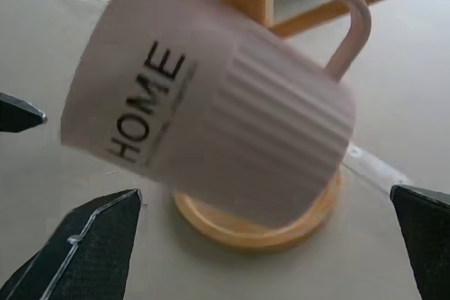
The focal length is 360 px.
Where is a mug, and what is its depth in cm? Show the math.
Pixel: (207, 120)
Edge pixels: (101, 17), (354, 121)
Span in the image = sqrt((354 - 101)**2 + (121 - 17)**2) = 274 px
Physical span ~ 10.4 cm
Depth = focal length * physical span / span in the image = 360 * 10.4 / 274 = 13.7 cm
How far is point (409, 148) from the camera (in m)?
0.26
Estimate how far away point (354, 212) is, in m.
0.23
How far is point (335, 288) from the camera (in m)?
0.21
